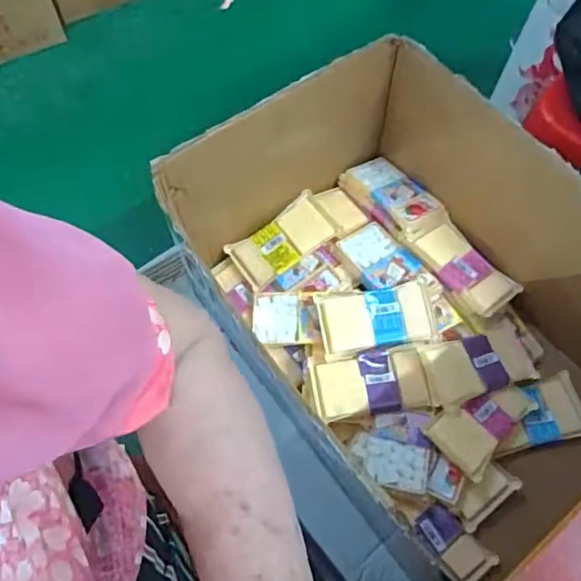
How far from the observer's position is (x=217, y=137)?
23.37 inches

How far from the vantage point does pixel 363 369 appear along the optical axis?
660 millimetres

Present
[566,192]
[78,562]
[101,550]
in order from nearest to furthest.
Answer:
[78,562] < [101,550] < [566,192]

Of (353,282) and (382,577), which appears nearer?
(382,577)

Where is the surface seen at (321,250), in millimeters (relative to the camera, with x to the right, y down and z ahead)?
(41, -53, 742)

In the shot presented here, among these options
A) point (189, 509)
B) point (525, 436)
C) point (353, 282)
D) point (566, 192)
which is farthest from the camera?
point (353, 282)

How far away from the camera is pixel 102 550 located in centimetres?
39.0

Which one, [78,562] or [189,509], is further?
[78,562]

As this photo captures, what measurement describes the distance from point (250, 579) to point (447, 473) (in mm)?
461

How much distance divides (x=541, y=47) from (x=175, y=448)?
3.935 ft

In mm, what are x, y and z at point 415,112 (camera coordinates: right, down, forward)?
(156, -222, 707)

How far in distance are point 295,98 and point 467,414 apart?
40.2 cm

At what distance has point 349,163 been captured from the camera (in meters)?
0.784

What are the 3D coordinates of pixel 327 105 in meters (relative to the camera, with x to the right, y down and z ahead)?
(0.043, -0.219, 0.669)

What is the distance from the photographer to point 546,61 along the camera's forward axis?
1136mm

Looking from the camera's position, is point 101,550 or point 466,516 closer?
point 101,550

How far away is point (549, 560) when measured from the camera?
29.3cm

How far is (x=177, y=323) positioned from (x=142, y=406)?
0.048m

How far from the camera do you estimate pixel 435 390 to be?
648 millimetres

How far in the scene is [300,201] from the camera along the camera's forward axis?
2.500 ft

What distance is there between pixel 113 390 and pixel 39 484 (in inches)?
3.53

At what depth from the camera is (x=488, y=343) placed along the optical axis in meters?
0.672

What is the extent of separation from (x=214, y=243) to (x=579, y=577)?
540mm
